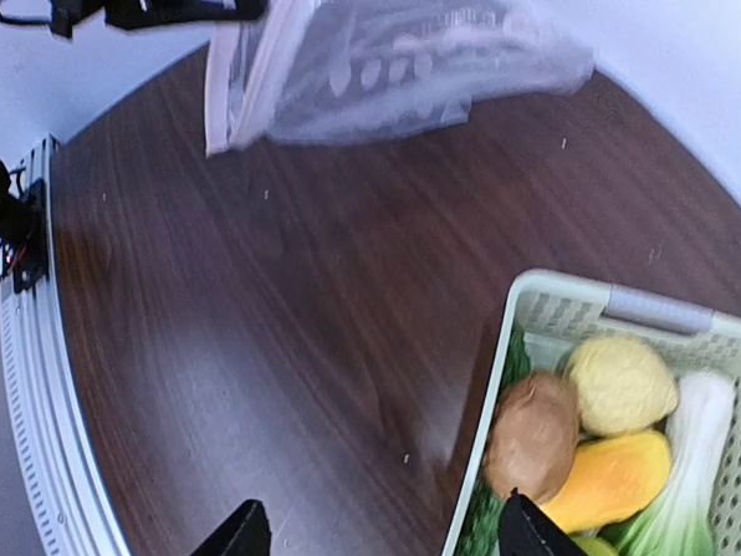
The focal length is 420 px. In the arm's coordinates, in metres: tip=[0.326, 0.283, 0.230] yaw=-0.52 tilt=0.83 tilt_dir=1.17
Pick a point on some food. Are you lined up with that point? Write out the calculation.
Food: at (623, 382)
Spot straight below the gripper: (423, 484)
Offset right in the picture ≈ 0.134 m
Offset up in the picture ≈ 0.054 m
Picture right, in the arm's axes = (cos(yaw), sin(yaw)) = (cos(-0.52), sin(-0.52)) = (0.868, -0.497)
Picture up, in the arm's axes = (-sin(yaw), cos(yaw)) = (0.497, 0.868)
Move = offset right × picture right + offset up × picture up = 0.134 × (0.868, -0.497) + 0.054 × (0.497, 0.868) = (0.143, -0.020) m
Goal = tip + move = (0.326, 0.283) + (0.143, -0.020) = (0.469, 0.263) m
Length of the move = √(0.143² + (-0.020)²) = 0.144 m
Lined up (within 0.02 m)? 0.144 ≥ 0.02, so no
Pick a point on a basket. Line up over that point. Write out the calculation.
Basket: at (562, 310)
Spot straight below the gripper: (423, 484)
Offset right in the picture ≈ 0.102 m
Offset up in the picture ≈ 0.108 m
Picture right, in the arm's axes = (cos(yaw), sin(yaw)) = (cos(-0.52), sin(-0.52)) = (0.868, -0.497)
Picture up, in the arm's axes = (-sin(yaw), cos(yaw)) = (0.497, 0.868)
Move = offset right × picture right + offset up × picture up = 0.102 × (0.868, -0.497) + 0.108 × (0.497, 0.868) = (0.142, 0.043) m
Goal = tip + move = (0.326, 0.283) + (0.142, 0.043) = (0.468, 0.326) m
Length of the move = √(0.142² + 0.043²) = 0.148 m
Lined up before the move (within 0.02 m)? 0.148 ≥ 0.02, so no
